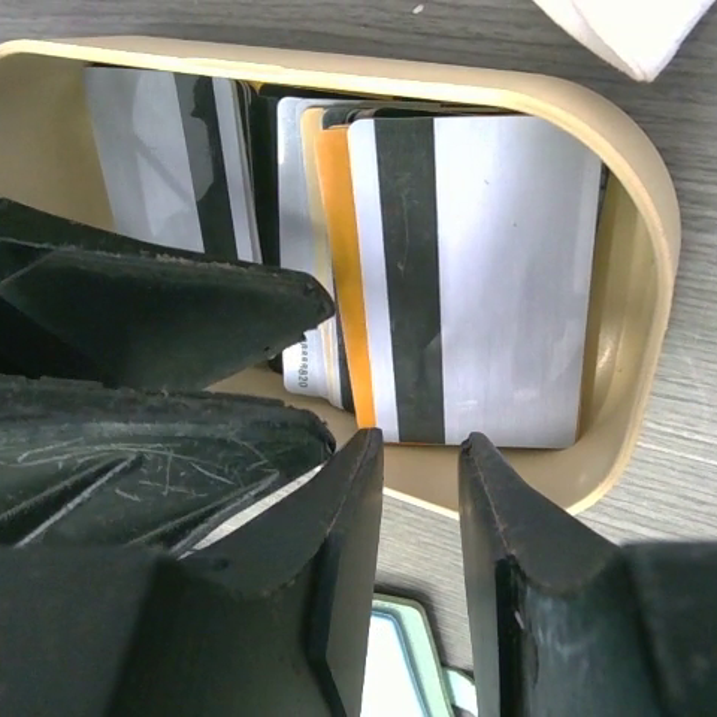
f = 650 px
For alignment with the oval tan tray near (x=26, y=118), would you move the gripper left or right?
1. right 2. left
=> 2. left
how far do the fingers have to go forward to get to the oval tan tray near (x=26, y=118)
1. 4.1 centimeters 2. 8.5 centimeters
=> 2. 8.5 centimeters
